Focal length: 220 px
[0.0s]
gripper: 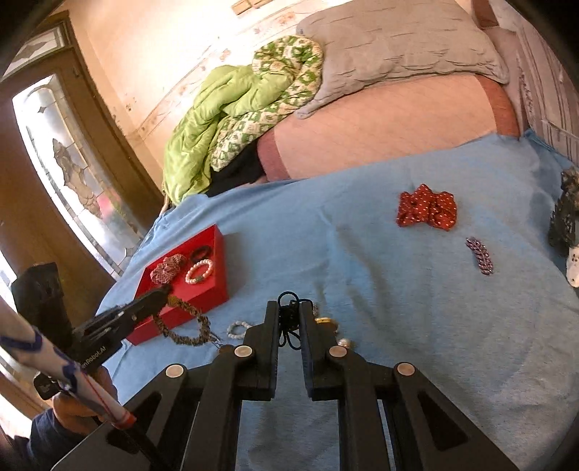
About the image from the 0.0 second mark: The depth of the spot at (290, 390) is 18 centimeters.
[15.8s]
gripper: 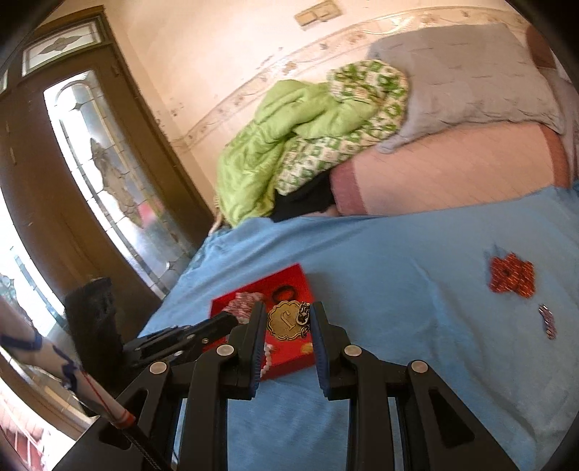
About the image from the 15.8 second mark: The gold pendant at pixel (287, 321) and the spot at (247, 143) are 77 centimeters apart.
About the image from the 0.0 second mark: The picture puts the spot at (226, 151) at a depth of 68 centimeters.
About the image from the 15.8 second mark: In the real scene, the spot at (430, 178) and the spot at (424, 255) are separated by 23 centimeters, point to point.
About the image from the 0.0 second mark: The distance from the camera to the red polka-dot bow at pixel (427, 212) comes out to 24 centimeters.
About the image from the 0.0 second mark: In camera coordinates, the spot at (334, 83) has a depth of 43 centimeters.
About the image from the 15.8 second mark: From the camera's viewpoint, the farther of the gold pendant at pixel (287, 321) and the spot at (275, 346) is the spot at (275, 346).
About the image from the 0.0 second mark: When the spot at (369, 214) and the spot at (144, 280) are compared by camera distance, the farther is the spot at (144, 280).
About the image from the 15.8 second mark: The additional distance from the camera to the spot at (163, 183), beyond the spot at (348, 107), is 59 centimeters.
